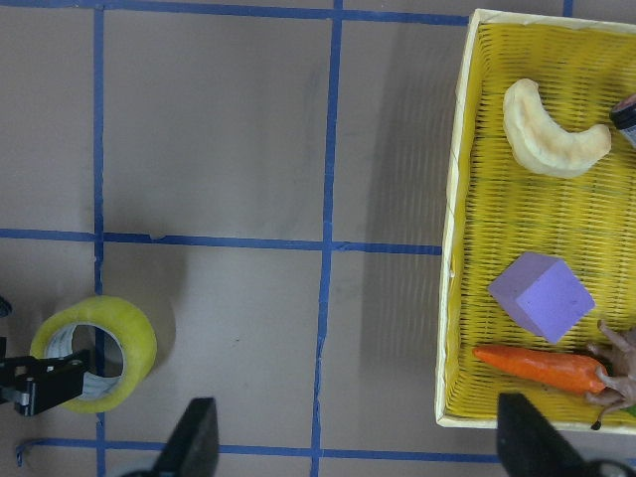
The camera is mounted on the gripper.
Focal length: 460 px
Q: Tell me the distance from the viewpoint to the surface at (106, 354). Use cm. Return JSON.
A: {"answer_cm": 51.2}
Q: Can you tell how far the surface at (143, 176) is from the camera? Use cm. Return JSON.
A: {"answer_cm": 48.7}
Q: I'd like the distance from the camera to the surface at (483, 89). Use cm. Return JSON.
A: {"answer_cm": 47.2}
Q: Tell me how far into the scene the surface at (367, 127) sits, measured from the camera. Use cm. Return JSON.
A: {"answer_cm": 48.2}
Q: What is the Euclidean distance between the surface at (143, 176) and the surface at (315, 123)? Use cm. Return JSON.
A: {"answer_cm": 18.9}
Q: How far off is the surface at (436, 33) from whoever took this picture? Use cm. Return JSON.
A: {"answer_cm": 47.0}
